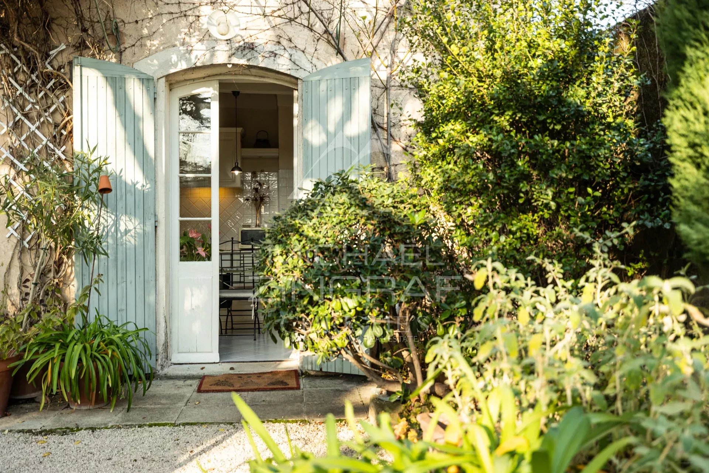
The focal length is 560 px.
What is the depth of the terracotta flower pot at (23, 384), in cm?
392.2
